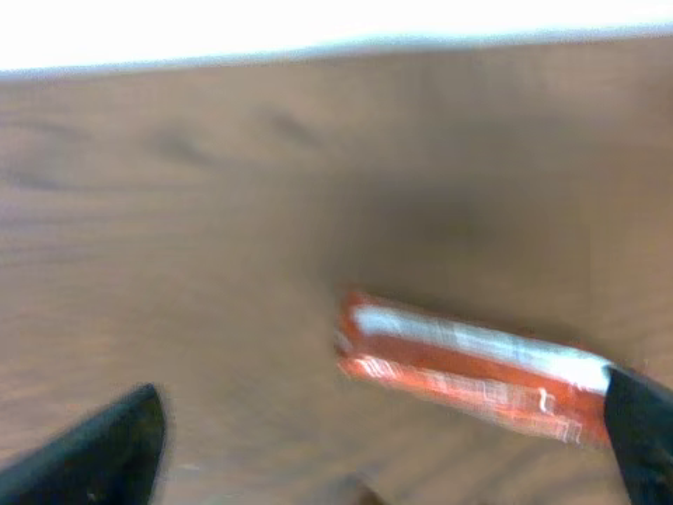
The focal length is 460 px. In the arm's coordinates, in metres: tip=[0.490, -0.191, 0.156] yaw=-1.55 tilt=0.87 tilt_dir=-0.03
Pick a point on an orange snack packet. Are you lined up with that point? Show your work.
Orange snack packet: pixel (529, 383)
Spot straight below the gripper: (355, 444)
Error right in the picture: about 0.091 m
Error up in the picture: about 0.030 m
Picture right, in the arm's axes = (cos(yaw), sin(yaw)) = (cos(-1.55), sin(-1.55)) = (0.021, -1.000)
Picture up, in the arm's axes = (-sin(yaw), cos(yaw)) = (1.000, 0.021)
Move = error right * picture right + error up * picture up = 0.091 * (0.021, -1.000) + 0.030 * (1.000, 0.021) = (0.032, -0.090) m
New position = tip + move = (0.490, -0.191) + (0.032, -0.090) = (0.522, -0.281) m
Distance to move = sqrt(0.032^2 + (-0.090)^2) = 0.096 m
Lined up (within 0.02 m)? 0.096 >= 0.02, so no
